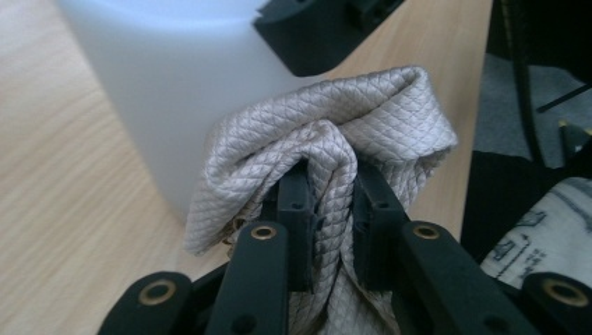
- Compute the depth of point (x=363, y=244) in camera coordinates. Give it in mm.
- I'd say 79 mm.
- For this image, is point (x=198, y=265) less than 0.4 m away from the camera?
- yep
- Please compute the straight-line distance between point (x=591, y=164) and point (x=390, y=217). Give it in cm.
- approx 31.5 cm
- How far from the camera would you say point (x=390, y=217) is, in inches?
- It's about 2.9 in away.
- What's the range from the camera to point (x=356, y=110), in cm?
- It's about 9.2 cm away.
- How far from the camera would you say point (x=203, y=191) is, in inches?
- I'd say 3.6 in.
